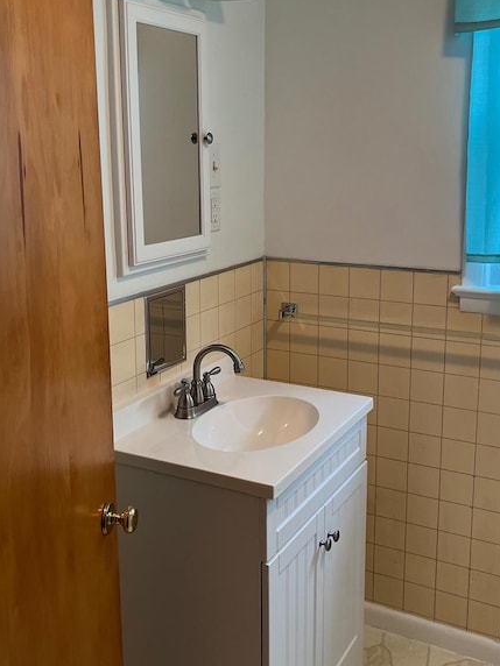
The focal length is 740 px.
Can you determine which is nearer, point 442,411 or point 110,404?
point 110,404

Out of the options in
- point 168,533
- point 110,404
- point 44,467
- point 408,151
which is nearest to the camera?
point 44,467

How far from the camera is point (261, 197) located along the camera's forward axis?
2507 mm

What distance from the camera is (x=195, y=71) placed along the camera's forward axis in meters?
2.03

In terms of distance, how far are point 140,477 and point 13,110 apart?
1041 millimetres

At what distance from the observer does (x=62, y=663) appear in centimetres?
130

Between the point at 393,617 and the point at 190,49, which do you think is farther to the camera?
the point at 393,617

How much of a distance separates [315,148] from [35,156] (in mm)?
1428

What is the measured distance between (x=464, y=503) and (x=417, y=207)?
95 centimetres

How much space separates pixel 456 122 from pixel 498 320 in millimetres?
604

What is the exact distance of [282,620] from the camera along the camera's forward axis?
1.79 metres

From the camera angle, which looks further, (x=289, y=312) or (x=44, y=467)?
(x=289, y=312)

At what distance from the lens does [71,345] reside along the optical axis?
126 cm

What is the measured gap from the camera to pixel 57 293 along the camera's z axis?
1.20 metres

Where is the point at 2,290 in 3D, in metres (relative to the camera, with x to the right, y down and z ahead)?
(-0.35, -0.06, 1.06)

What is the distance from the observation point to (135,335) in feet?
6.45

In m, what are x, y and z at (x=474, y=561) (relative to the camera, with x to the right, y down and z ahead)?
(0.72, 0.73, 2.41)

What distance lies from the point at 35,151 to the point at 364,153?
4.65 feet

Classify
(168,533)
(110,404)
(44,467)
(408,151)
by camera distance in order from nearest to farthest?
1. (44,467)
2. (110,404)
3. (168,533)
4. (408,151)

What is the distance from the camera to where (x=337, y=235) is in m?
2.41

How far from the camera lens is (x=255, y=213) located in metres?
2.49

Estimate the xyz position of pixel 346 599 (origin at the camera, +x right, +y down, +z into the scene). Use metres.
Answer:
(0.28, 0.77, 2.18)

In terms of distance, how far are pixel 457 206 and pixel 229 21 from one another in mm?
893
